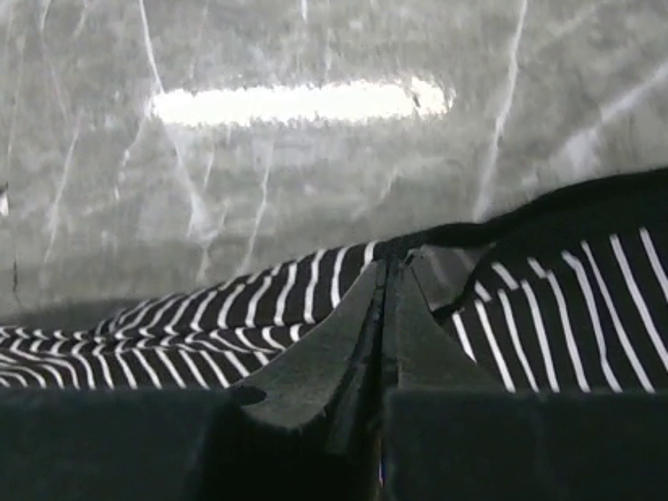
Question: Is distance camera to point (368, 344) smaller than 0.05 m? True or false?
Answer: false

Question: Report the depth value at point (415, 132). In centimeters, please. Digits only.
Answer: 21.3

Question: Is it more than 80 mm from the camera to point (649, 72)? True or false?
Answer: true

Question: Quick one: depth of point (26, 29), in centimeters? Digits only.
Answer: 26.0

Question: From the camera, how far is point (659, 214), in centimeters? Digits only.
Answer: 18.9

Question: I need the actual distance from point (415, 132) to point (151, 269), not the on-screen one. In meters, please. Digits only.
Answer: 0.120

